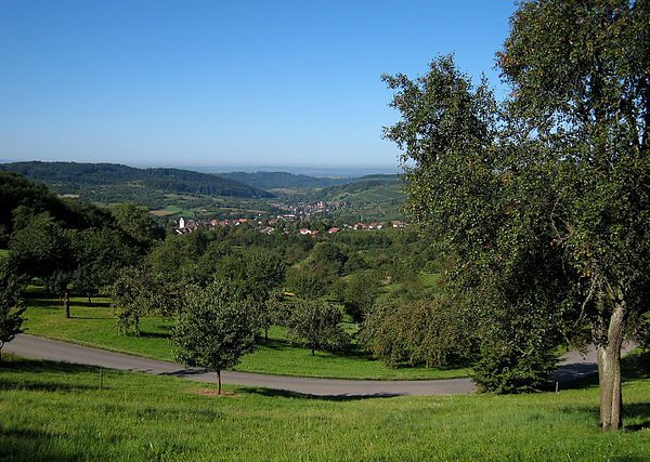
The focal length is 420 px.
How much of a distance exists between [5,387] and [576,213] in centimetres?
1891

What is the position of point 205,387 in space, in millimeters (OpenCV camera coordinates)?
(-6690, 8779, 23719)

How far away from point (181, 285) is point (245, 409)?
29308mm

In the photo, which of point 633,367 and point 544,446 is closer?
point 544,446

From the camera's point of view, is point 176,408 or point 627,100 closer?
point 627,100

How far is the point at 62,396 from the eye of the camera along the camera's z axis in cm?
1503

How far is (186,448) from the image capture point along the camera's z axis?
805 centimetres

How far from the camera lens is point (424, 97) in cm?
1153

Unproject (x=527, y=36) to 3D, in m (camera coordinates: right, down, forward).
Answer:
(5.29, -5.10, 11.11)

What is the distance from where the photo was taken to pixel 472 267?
10.2 m

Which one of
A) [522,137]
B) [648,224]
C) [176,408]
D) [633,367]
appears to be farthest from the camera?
[633,367]

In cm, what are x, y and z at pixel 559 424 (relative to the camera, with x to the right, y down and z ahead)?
(622, 514, 1125)

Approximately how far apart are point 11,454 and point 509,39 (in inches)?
573

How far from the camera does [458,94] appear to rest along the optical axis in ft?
36.9

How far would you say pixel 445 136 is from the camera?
1155 cm

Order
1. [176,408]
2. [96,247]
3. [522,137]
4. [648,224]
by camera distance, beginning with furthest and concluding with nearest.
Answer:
[96,247]
[176,408]
[522,137]
[648,224]

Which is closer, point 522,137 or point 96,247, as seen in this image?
point 522,137

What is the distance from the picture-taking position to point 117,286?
3850 cm

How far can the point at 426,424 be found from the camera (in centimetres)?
1191

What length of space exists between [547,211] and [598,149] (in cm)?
158

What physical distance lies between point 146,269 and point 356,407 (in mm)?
38803

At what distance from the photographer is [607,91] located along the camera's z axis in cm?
960

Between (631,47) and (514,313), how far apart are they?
649 cm
